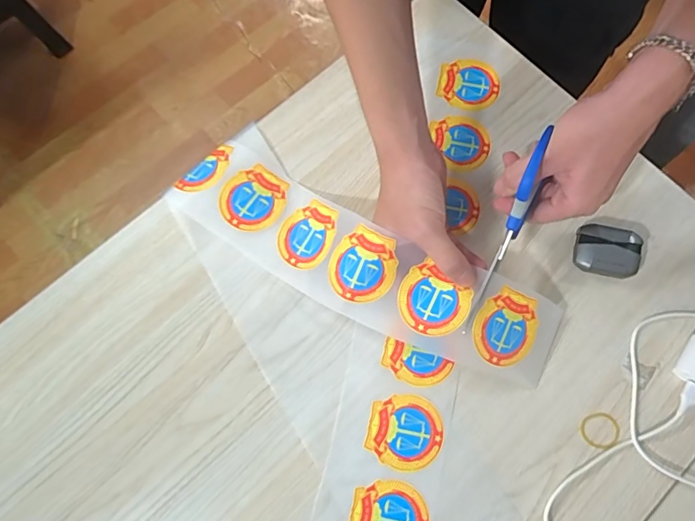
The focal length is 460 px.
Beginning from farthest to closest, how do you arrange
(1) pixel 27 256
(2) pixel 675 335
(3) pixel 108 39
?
(3) pixel 108 39 → (1) pixel 27 256 → (2) pixel 675 335

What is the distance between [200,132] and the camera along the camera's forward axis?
1.430 m

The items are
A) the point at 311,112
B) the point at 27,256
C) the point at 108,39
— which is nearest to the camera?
the point at 311,112

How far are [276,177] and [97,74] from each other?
4.254 feet

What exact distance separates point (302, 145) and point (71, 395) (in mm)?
316

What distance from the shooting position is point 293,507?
404mm

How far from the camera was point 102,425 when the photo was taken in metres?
0.443

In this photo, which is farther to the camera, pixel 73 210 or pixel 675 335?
pixel 73 210

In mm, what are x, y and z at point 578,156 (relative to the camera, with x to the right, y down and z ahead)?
(177, -79, 334)

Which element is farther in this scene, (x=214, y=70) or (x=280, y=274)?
(x=214, y=70)

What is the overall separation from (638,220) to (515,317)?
17.1 cm

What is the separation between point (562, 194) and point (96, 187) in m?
1.378

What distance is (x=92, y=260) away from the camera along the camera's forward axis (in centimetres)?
48.9

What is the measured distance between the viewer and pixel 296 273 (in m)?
0.452

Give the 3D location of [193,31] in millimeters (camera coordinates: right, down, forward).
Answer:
(-478, -724, 1538)

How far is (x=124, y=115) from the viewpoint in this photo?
146.3 cm

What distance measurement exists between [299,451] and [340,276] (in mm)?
157

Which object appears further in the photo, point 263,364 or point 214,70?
point 214,70

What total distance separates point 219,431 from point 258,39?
1365 mm

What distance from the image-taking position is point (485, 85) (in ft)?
1.586

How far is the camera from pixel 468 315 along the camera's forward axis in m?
0.382

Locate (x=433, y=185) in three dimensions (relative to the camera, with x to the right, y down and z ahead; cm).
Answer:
(7.2, -6.2, 37.6)

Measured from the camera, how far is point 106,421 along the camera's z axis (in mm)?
443
